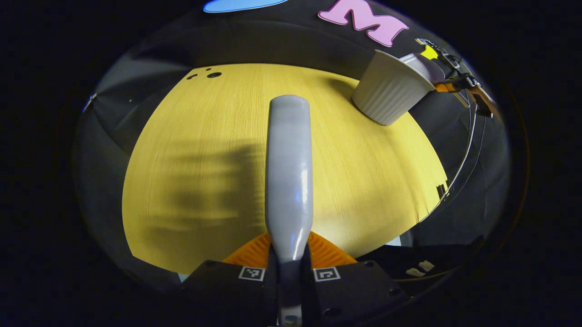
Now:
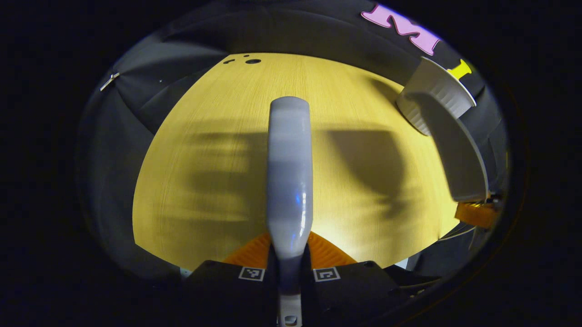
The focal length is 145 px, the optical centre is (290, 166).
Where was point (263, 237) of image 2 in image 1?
on the gripper
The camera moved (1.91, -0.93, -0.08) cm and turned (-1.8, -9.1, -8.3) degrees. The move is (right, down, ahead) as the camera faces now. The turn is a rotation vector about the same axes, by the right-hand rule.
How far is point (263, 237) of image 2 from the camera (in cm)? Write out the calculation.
In image 1: it moves with the camera, so can't triangulate
Estimated depth ≈ 11.4 cm
